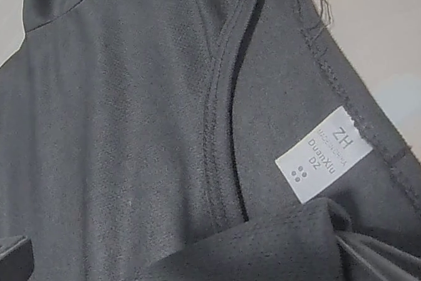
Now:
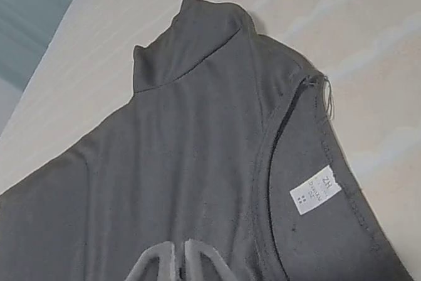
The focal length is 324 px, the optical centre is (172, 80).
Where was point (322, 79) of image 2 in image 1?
out of view
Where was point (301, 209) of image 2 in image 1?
[301, 192]
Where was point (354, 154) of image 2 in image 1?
[384, 83]
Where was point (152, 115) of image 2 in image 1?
[49, 58]
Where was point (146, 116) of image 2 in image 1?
[41, 62]
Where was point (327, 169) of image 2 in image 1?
[341, 115]
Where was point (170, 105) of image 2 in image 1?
[69, 40]
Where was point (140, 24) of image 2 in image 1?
out of view
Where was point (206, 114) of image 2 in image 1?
[119, 44]
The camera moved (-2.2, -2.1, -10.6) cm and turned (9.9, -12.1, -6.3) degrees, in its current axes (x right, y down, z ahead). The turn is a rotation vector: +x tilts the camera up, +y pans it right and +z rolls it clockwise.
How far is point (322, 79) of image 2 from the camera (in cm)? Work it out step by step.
In image 1: out of view, so can't triangulate
Estimated depth: about 23.5 cm
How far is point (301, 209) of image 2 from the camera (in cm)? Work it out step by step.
In image 1: (301, 192)
Lens distortion: too large to triangulate
Estimated depth: about 19.3 cm
